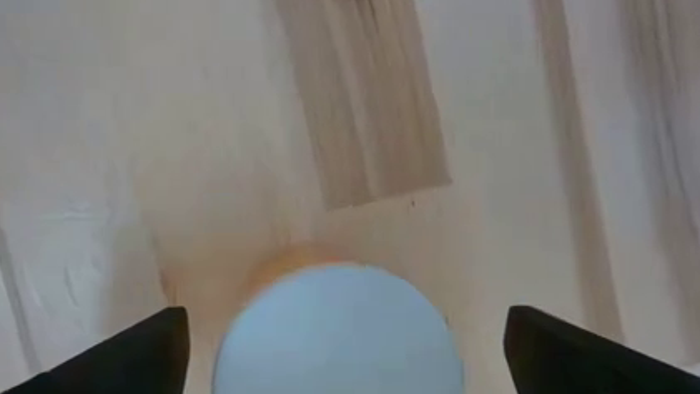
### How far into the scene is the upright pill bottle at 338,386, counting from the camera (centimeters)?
9 centimeters, roughly.

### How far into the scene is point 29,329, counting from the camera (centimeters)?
15 centimeters, roughly.

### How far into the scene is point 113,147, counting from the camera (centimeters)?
15 centimeters, roughly.

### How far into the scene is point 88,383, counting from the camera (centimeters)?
7 centimeters, roughly.

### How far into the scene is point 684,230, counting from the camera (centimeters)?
17 centimeters, roughly.

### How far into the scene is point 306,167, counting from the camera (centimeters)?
16 centimeters, roughly.

